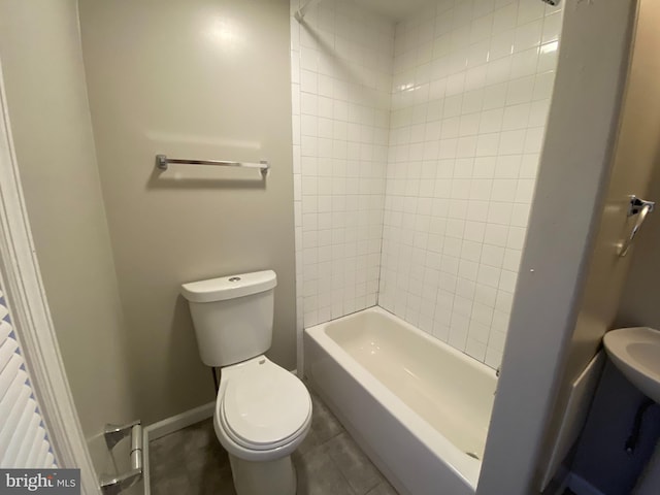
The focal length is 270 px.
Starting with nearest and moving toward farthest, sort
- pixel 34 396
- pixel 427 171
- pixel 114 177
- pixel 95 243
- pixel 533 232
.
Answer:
pixel 34 396, pixel 533 232, pixel 95 243, pixel 114 177, pixel 427 171

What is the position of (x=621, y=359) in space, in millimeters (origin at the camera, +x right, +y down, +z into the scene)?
(905, 347, 828)

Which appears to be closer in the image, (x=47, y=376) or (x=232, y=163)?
(x=47, y=376)

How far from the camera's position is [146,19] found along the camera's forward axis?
1.10 m

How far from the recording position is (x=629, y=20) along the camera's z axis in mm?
506

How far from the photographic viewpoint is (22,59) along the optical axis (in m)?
0.48

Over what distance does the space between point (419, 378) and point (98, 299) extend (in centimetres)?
177

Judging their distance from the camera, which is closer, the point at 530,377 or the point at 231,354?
the point at 530,377

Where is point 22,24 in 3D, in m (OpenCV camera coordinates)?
(-0.58, -0.42, 0.50)

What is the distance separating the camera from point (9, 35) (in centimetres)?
45

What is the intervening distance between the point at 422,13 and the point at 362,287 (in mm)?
1765

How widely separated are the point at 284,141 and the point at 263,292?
837 millimetres

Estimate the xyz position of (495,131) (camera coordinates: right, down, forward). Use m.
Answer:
(0.82, -0.58, 1.32)

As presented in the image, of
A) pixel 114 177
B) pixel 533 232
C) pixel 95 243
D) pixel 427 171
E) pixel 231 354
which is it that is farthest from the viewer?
pixel 427 171

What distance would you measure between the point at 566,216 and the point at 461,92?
1144 mm

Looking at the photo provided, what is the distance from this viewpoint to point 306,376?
6.16ft

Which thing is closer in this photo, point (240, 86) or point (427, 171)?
point (240, 86)

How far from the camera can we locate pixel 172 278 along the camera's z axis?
4.38ft

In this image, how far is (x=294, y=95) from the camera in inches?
57.7

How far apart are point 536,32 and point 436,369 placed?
5.92 feet

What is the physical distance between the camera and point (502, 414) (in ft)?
2.55

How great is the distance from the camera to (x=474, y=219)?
1457 millimetres

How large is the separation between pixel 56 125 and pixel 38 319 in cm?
54
